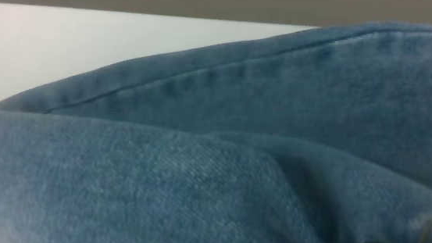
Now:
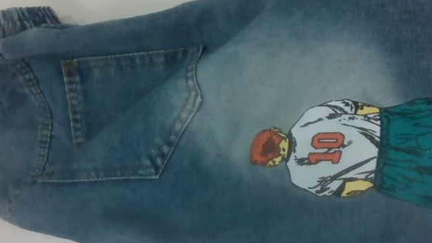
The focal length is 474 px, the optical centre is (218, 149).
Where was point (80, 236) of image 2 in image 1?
out of view
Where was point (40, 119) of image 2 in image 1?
out of view
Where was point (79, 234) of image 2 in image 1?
out of view
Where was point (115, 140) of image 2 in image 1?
out of view
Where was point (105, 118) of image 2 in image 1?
out of view
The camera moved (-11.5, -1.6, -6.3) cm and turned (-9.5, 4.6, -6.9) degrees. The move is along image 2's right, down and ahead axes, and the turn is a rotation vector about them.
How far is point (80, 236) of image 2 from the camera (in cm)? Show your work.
In image 1: out of view, so can't triangulate
Depth ≈ 35.6 cm
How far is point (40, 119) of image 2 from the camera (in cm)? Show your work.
In image 1: out of view, so can't triangulate
Depth ≈ 38.9 cm
